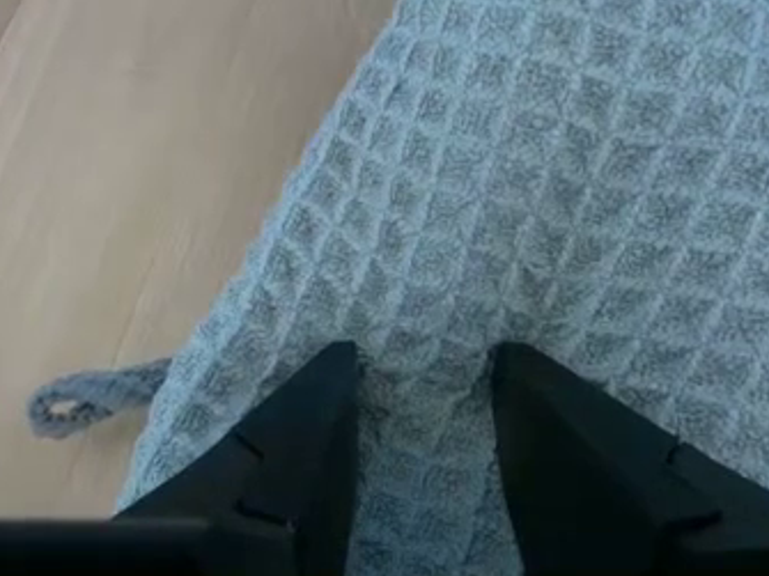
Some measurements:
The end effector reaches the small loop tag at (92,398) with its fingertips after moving 52mm to the left, 5mm down and 4mm forward.
